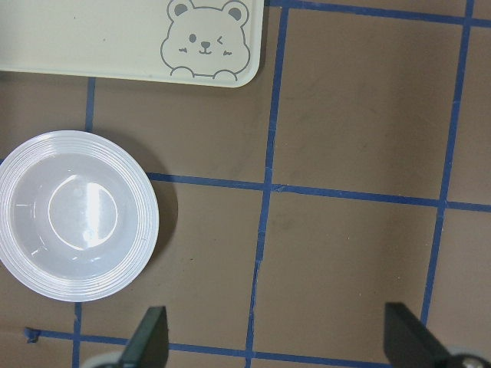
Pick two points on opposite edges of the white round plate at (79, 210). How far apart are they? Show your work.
Physical size ≈ 22.1 cm
Edge pixels: (79, 131), (79, 300)
Size in the image = 300 − 131 = 169 px
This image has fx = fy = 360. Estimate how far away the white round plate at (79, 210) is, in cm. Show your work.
Depth = focal length × physical size / size in the image = 360 × 22.1 / 169 = 47.1 cm
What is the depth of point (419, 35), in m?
0.462
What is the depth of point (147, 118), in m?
0.476
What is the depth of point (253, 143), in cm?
47.8
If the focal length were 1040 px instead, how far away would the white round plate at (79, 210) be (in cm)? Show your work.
Depth = focal length × physical size / size in the image = 1040 × 22.1 / 169 = 136.0 cm
